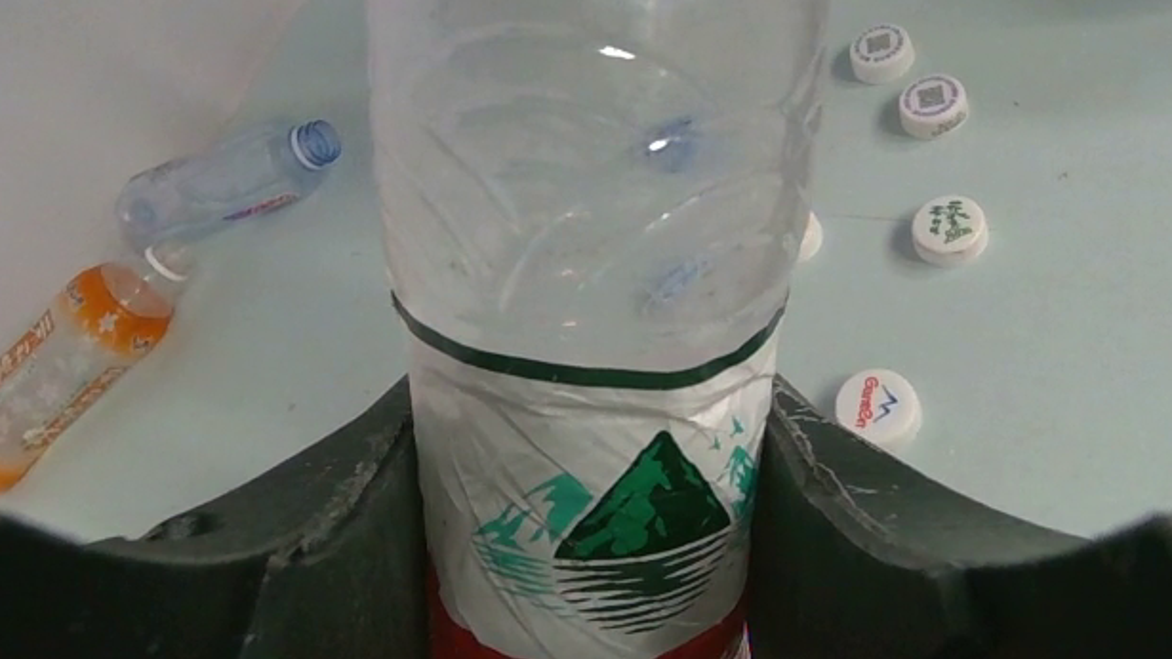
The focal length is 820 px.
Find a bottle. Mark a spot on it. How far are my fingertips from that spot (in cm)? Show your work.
Where the fingertips would meet: at (600, 366), depth ≈ 14.9 cm
Bottle: at (100, 328), depth ≈ 52.5 cm
Ahead = object depth − fingertip depth = 52.5 − 14.9 = 37.6 cm
Right of the fingertips ≈ -33.0 cm
Down from the fingertips ≈ 2.1 cm
Straight-line distance = √(ahead² + right² + down²) = √(37.6² + (-33.0)² + 2.1²) = 50.1 cm
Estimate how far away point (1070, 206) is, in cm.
33.5
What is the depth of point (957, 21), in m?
0.408
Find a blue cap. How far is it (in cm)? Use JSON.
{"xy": [313, 138], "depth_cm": 55.5}
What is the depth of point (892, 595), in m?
0.063
